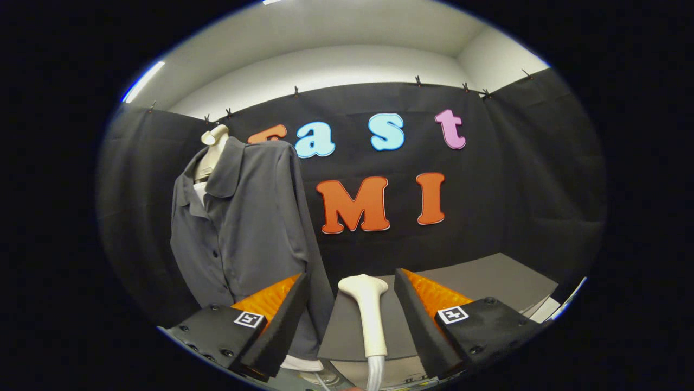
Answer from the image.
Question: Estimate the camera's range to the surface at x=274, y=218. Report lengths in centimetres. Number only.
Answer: 29.0

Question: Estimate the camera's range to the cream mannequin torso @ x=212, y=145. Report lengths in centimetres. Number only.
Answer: 32.6

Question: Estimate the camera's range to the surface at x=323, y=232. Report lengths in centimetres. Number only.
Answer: 104.7

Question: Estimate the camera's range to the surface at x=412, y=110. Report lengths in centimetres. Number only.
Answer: 91.8

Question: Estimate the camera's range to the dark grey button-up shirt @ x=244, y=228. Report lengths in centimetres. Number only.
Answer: 29.3

